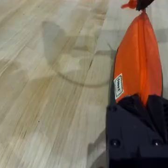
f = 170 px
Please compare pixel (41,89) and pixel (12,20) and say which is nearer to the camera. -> pixel (41,89)
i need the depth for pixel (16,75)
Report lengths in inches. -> 11.9 in
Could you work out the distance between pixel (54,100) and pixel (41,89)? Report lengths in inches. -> 1.2 in
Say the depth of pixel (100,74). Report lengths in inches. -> 12.6 in
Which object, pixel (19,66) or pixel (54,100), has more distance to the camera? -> pixel (19,66)
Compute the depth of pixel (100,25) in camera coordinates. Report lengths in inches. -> 17.2 in
